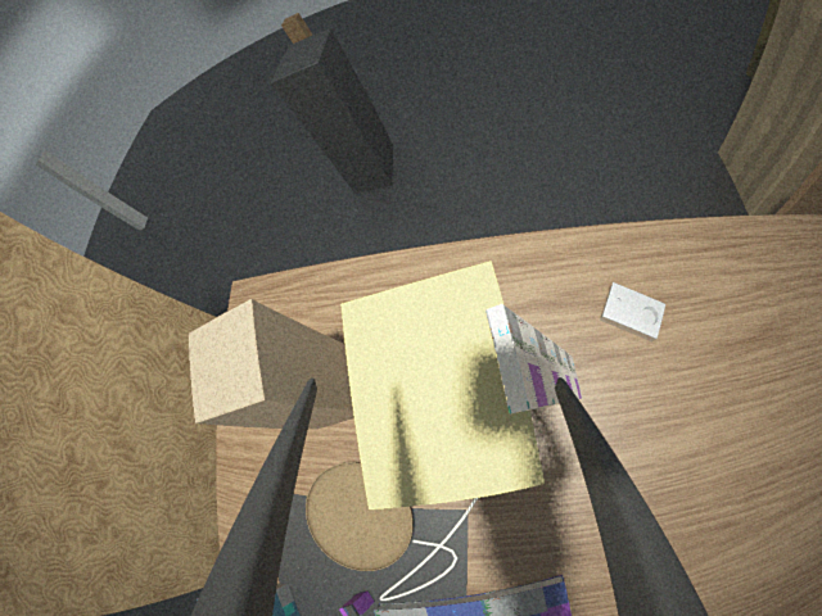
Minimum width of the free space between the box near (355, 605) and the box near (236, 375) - 23 cm
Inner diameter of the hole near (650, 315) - 2 cm
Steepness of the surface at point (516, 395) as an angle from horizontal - 16°
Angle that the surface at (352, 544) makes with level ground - 0°
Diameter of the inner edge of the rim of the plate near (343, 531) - 14 cm
